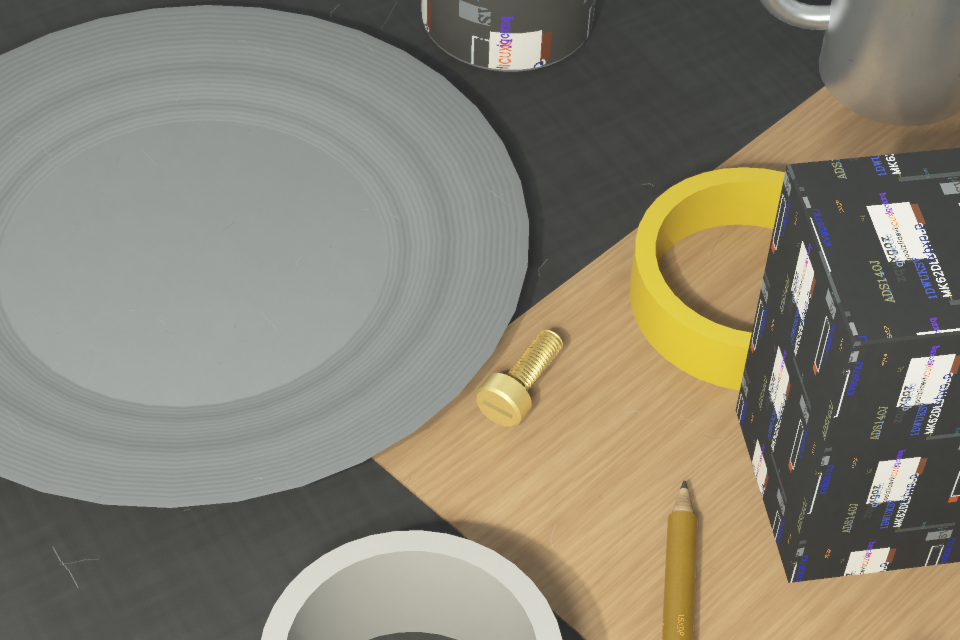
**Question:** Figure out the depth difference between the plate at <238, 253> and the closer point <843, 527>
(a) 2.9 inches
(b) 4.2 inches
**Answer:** b

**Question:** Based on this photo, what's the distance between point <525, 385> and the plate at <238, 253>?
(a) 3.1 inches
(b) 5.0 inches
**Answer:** b

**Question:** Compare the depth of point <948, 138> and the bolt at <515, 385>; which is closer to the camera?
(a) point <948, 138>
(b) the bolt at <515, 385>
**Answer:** b

